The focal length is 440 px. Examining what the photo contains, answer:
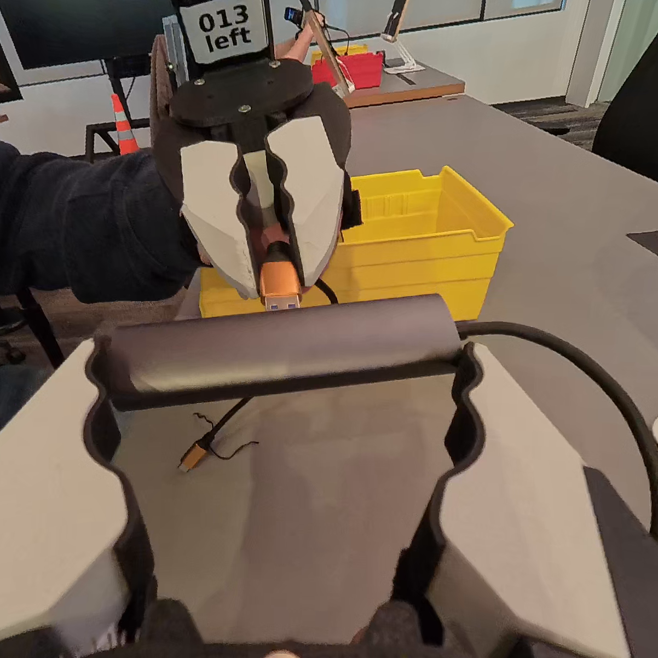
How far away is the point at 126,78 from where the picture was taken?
3766 mm

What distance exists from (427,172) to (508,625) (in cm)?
99.9

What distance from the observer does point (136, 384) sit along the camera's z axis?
12.6cm

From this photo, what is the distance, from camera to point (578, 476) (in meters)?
0.09

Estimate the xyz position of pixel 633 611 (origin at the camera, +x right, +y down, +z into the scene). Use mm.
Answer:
(41, 40, 61)

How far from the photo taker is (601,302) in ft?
1.64

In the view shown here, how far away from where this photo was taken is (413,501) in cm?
29.5

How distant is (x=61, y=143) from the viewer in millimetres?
4142

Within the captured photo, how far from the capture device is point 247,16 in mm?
230

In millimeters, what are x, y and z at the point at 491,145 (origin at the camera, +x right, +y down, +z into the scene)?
(363, -406, 1130)

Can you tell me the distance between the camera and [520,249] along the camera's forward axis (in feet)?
2.05

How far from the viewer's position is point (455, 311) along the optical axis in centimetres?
47.2

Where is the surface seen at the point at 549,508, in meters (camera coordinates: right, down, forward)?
(0.037, 0.032, 0.077)
